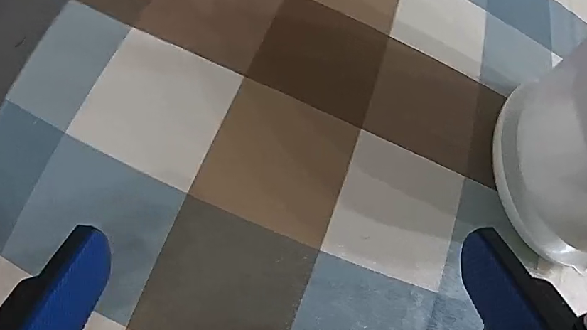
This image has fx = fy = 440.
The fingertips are 2.3 inches off the table.
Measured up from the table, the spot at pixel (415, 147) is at 0.0 inches.
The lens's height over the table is 7.4 inches.
